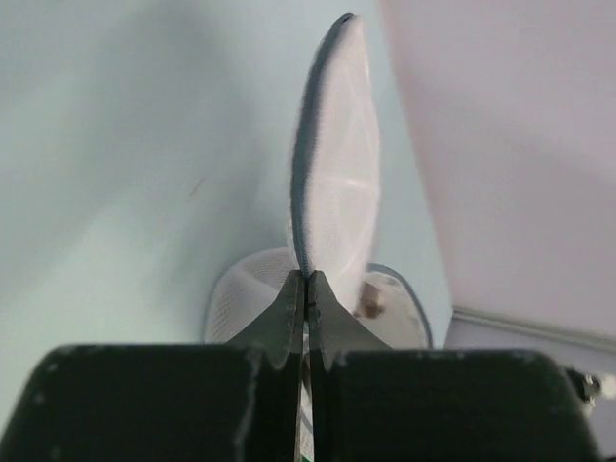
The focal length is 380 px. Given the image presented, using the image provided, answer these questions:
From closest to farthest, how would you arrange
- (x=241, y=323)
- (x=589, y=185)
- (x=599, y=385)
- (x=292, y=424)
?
(x=292, y=424) < (x=241, y=323) < (x=599, y=385) < (x=589, y=185)

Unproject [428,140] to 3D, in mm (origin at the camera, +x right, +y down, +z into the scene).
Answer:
(212, -160, 668)

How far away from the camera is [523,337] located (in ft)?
3.202

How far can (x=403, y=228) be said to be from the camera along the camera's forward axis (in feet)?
2.172

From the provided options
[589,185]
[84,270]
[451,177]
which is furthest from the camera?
[451,177]

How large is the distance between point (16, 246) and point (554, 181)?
703 mm

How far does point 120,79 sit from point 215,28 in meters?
0.087

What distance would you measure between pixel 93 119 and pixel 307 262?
154 millimetres

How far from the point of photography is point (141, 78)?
22.9cm

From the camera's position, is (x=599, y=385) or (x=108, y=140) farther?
(x=599, y=385)

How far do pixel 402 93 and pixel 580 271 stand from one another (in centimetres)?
50.2

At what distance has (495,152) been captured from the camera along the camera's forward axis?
62.6cm

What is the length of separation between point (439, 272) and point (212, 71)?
2.525 ft

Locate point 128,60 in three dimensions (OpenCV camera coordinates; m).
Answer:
(-0.105, -0.099, 0.220)

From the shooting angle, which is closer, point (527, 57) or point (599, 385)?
point (599, 385)

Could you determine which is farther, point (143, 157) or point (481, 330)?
point (481, 330)

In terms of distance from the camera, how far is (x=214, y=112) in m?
0.279

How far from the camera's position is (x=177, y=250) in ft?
0.874

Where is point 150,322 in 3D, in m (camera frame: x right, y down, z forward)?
(-0.106, 0.061, 0.254)

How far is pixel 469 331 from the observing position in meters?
1.046

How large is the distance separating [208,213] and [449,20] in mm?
443

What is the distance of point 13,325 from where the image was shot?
0.188m

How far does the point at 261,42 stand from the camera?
0.310 metres
